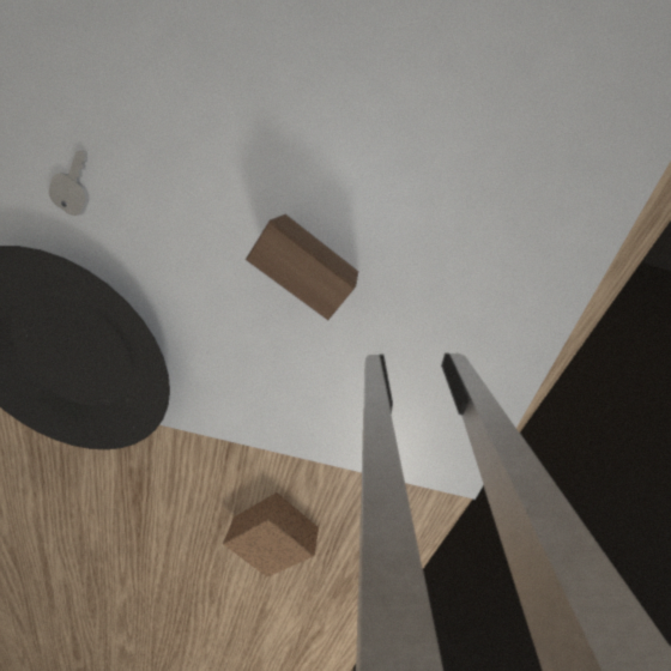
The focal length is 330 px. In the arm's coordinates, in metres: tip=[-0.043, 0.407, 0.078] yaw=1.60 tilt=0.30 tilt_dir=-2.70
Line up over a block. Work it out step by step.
Block: at (303, 265)
Spot straight below the gripper: (393, 269)
Offset right in the image ≈ -0.051 m
Offset up in the image ≈ 0.009 m
Image right, in the arm's axes = (cos(yaw), sin(yaw)) = (cos(1.60), sin(1.60)) = (-0.029, 1.000)
Image up, in the arm's axes = (-sin(yaw), cos(yaw)) = (-1.000, -0.029)
Move = offset right × image right + offset up × image up = -0.051 × (-0.029, 1.000) + 0.009 × (-1.000, -0.029) = (-0.008, -0.051) m
Target = tip + move = (-0.043, 0.407) + (-0.008, -0.051) = (-0.051, 0.356) m
Length of the move = √((-0.008)² + (-0.051)²) = 0.052 m
Already lined up (within 0.02 m)? 0.052 ≥ 0.02, so no
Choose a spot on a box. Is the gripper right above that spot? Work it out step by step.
Box: at (272, 536)
Spot straight below the gripper: (393, 269)
Offset right in the image ≈ -0.093 m
Offset up in the image ≈ -0.234 m
Image right, in the arm's axes = (cos(yaw), sin(yaw)) = (cos(1.60), sin(1.60)) = (-0.029, 1.000)
Image up, in the arm's axes = (-sin(yaw), cos(yaw)) = (-1.000, -0.029)
Move = offset right × image right + offset up × image up = -0.093 × (-0.029, 1.000) + (-0.234) × (-1.000, -0.029) = (0.237, -0.086) m
Target = tip + move = (-0.043, 0.407) + (0.237, -0.086) = (0.194, 0.321) m
Length of the move = √(0.237² + (-0.086)²) = 0.252 m
Lined up (within 0.02 m)? 0.252 ≥ 0.02, so no
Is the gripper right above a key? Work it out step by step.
Key: at (71, 187)
Spot straight below the gripper: (393, 269)
Offset right in the image ≈ -0.203 m
Offset up in the image ≈ 0.049 m
Image right, in the arm's axes = (cos(yaw), sin(yaw)) = (cos(1.60), sin(1.60)) = (-0.029, 1.000)
Image up, in the arm's axes = (-sin(yaw), cos(yaw)) = (-1.000, -0.029)
Move = offset right × image right + offset up × image up = -0.203 × (-0.029, 1.000) + 0.049 × (-1.000, -0.029) = (-0.043, -0.204) m
Target = tip + move = (-0.043, 0.407) + (-0.043, -0.204) = (-0.086, 0.203) m
Length of the move = √((-0.043)² + (-0.204)²) = 0.208 m
Lined up (within 0.02 m)? 0.208 ≥ 0.02, so no
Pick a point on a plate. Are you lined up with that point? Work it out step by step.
Plate: at (76, 355)
Spot straight below the gripper: (393, 269)
Offset right in the image ≈ -0.244 m
Offset up in the image ≈ -0.072 m
Image right, in the arm's axes = (cos(yaw), sin(yaw)) = (cos(1.60), sin(1.60)) = (-0.029, 1.000)
Image up, in the arm's axes = (-sin(yaw), cos(yaw)) = (-1.000, -0.029)
Move = offset right × image right + offset up × image up = -0.244 × (-0.029, 1.000) + (-0.072) × (-1.000, -0.029) = (0.079, -0.242) m
Target = tip + move = (-0.043, 0.407) + (0.079, -0.242) = (0.036, 0.165) m
Length of the move = √(0.079² + (-0.242)²) = 0.255 m
Lined up (within 0.02 m)? 0.255 ≥ 0.02, so no
